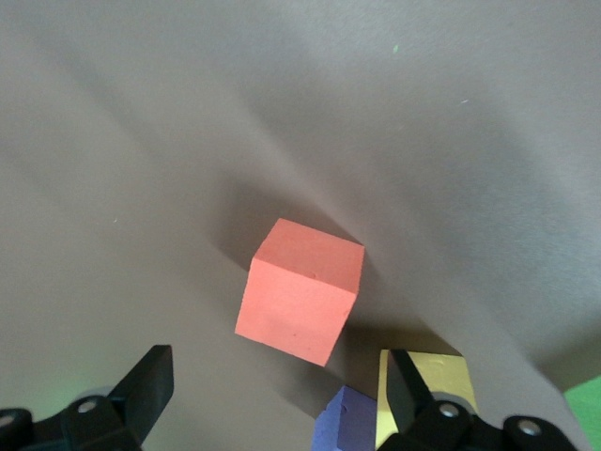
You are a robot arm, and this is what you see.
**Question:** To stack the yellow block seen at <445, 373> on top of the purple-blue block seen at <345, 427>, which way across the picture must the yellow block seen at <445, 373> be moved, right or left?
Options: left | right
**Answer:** left

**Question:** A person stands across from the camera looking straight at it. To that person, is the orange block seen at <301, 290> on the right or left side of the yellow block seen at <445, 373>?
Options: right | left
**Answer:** right

